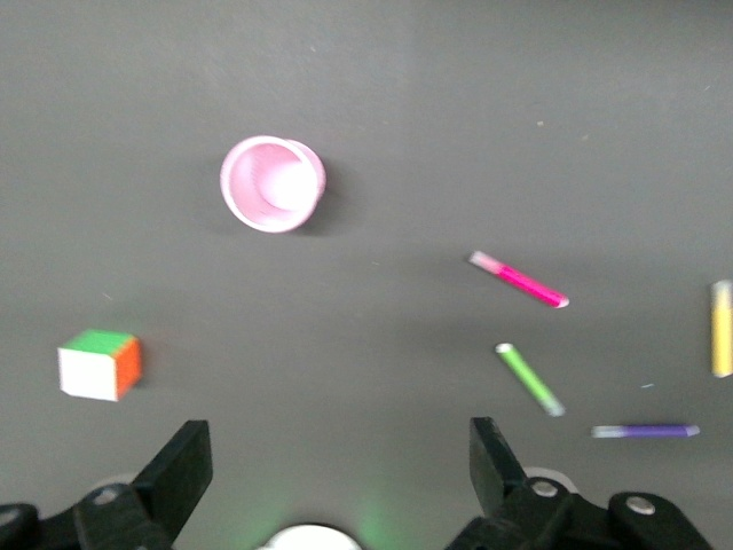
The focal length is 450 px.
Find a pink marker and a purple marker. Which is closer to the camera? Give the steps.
Pink marker: at (505, 272), depth ≈ 53.7 cm
Purple marker: at (660, 430), depth ≈ 59.8 cm
Compare the depths: 53.7 < 59.8
Closer to the camera: pink marker
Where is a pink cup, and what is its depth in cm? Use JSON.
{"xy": [273, 177], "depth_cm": 50.2}
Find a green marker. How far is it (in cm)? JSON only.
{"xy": [507, 352], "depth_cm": 56.3}
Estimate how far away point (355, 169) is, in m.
0.51
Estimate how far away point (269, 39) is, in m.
0.47
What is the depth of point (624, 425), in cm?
60.5
